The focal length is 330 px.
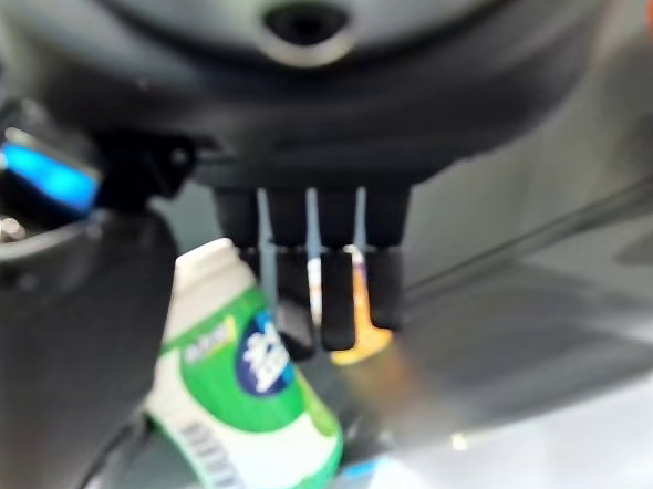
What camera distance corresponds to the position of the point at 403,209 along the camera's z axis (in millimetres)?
112

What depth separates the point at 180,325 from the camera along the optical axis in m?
0.077

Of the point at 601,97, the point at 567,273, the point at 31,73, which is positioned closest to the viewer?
the point at 31,73

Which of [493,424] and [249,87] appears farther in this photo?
[493,424]

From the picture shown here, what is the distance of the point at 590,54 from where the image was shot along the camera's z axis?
0.168 feet

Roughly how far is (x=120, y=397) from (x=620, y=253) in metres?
0.240

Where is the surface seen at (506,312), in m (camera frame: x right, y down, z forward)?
(0.094, 0.036, 0.174)

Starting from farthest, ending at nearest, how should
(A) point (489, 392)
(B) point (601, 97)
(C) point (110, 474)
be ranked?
(B) point (601, 97) > (A) point (489, 392) > (C) point (110, 474)

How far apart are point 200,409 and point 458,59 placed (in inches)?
3.42

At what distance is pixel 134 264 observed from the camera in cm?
5.7

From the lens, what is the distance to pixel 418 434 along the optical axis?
10.7 cm

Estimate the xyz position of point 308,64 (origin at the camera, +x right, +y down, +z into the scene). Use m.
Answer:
(-0.002, -0.024, 0.047)

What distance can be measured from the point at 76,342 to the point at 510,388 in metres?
0.121

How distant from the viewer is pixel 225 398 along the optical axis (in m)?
0.080

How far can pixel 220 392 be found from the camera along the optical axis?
0.080 m

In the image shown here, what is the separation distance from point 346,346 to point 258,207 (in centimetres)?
5.9

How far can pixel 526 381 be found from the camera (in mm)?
110

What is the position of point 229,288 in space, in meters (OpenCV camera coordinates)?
(-0.025, 0.011, 0.086)

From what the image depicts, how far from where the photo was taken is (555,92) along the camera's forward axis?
5.4 centimetres

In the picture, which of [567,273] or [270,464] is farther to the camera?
[567,273]

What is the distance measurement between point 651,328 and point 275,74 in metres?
0.137

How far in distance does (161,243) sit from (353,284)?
7.2cm

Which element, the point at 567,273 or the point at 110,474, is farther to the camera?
the point at 567,273
